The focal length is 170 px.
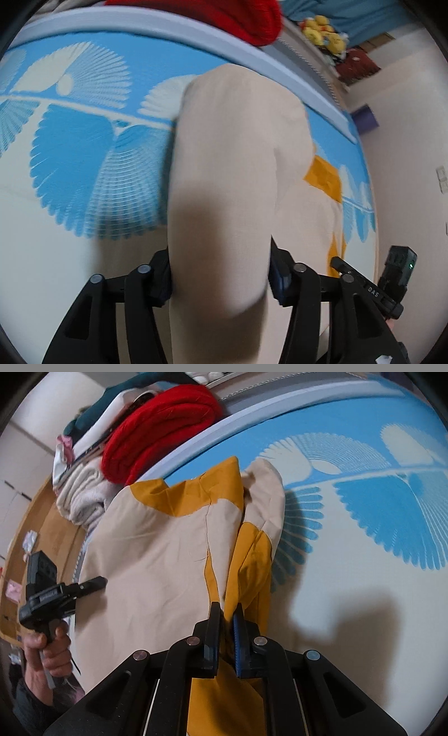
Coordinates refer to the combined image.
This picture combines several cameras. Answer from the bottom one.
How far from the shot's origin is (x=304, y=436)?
25.3cm

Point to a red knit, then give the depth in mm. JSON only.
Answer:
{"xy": [159, 427], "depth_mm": 449}

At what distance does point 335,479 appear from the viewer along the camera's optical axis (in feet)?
0.624

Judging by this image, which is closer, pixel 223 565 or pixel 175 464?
pixel 223 565

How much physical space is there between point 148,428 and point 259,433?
403mm

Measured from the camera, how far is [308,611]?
0.155m

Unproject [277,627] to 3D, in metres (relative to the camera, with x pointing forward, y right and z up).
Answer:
(0.167, 0.056, -0.069)

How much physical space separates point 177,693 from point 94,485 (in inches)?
39.16

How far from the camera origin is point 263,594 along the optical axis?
0.461 feet

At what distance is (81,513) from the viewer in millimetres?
769

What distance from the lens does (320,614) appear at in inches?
5.80

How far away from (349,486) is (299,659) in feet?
0.752

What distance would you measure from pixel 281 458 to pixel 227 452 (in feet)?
0.530

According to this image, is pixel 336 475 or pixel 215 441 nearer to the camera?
pixel 336 475

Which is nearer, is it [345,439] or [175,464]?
[345,439]

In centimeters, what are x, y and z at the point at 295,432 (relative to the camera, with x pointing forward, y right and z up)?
(26.8, 15.2, 27.4)

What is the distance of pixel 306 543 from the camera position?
0.605ft

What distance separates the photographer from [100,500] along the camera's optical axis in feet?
2.132

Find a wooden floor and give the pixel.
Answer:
(52,528)
